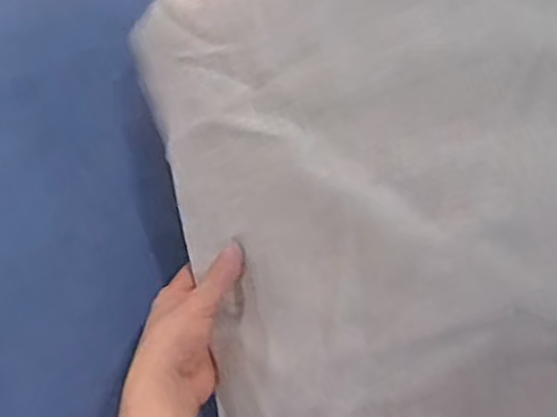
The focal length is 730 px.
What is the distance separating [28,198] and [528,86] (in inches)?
21.16

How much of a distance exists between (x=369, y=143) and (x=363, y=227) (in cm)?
6.7

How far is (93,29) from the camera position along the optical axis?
83.5 centimetres

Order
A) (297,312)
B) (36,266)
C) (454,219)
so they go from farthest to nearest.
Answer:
(36,266)
(297,312)
(454,219)

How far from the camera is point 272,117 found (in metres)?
0.591

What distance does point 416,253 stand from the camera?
1.764ft

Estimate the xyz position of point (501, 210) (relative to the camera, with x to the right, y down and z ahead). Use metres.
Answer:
(0.151, 0.001, 0.489)

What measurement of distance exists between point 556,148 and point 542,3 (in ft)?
0.301

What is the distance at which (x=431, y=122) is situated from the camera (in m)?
0.505

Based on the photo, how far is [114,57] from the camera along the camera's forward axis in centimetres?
81.8

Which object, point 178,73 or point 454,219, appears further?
point 178,73

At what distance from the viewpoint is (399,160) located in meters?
0.527

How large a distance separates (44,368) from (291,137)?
34.9 centimetres

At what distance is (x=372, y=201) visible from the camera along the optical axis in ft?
1.806

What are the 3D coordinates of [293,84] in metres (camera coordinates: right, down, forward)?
(0.013, -0.098, 0.570)

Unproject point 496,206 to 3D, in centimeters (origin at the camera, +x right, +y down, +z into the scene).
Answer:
(14.8, -0.2, 49.0)

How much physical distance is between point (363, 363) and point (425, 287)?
0.284 feet

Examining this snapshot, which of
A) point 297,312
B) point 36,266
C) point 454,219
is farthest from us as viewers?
point 36,266

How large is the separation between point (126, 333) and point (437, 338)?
0.341 m

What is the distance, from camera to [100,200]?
30.77 inches

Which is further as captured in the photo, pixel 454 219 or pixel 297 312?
pixel 297 312

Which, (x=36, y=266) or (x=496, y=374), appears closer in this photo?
(x=496, y=374)

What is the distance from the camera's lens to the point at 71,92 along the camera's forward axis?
81.5 cm
